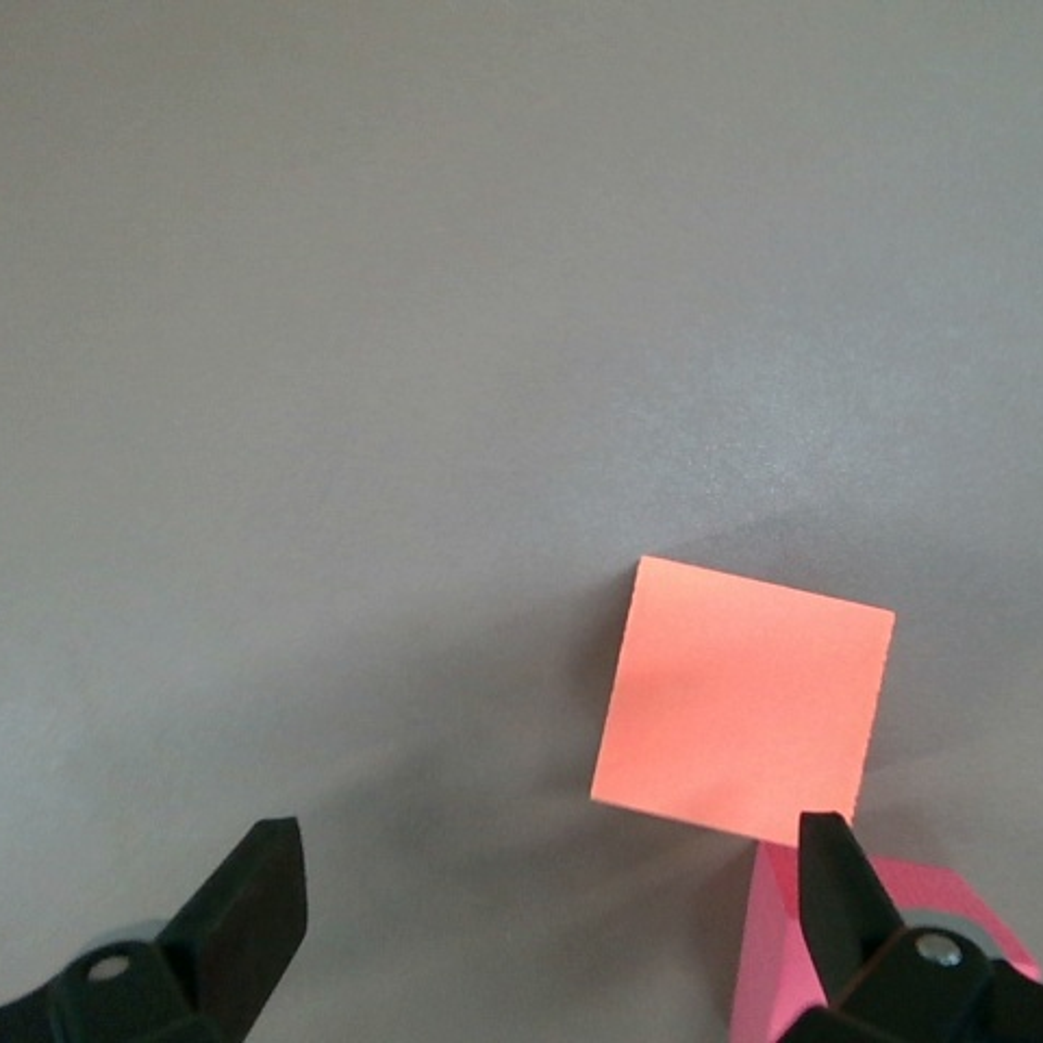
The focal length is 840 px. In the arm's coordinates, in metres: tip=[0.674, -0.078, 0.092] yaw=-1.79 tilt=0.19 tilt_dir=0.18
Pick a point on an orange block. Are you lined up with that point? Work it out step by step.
Orange block: at (748, 679)
Going straight down, the gripper lands at: (593, 736)
Offset right in the image ~ 0.043 m
Offset up in the image ~ 0.025 m
Image right, in the arm's axes = (cos(yaw), sin(yaw)) = (cos(-1.79), sin(-1.79)) = (-0.217, -0.976)
Image up, in the arm's axes = (-sin(yaw), cos(yaw)) = (0.976, -0.217)
Move = offset right * image right + offset up * image up = 0.043 * (-0.217, -0.976) + 0.025 * (0.976, -0.217) = (0.015, -0.047) m
New position = tip + move = (0.674, -0.078) + (0.015, -0.047) = (0.689, -0.125) m
Length of the move = sqrt(0.015**2 + (-0.047)**2) = 0.049 m
Lined up (within 0.02 m)? 0.049 >= 0.02, so no
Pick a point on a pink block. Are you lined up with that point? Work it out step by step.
Pink block: at (778, 983)
Going straight down, the gripper lands at: (593, 736)
Offset right in the image ~ 0.049 m
Offset up in the image ~ -0.048 m
Image right, in the arm's axes = (cos(yaw), sin(yaw)) = (cos(-1.79), sin(-1.79)) = (-0.217, -0.976)
Image up, in the arm's axes = (-sin(yaw), cos(yaw)) = (0.976, -0.217)
Move = offset right * image right + offset up * image up = 0.049 * (-0.217, -0.976) + (-0.048) * (0.976, -0.217) = (-0.057, -0.037) m
New position = tip + move = (0.674, -0.078) + (-0.057, -0.037) = (0.617, -0.115) m
Length of the move = sqrt((-0.057)**2 + (-0.037)**2) = 0.068 m
Lined up (within 0.02 m)? 0.068 >= 0.02, so no
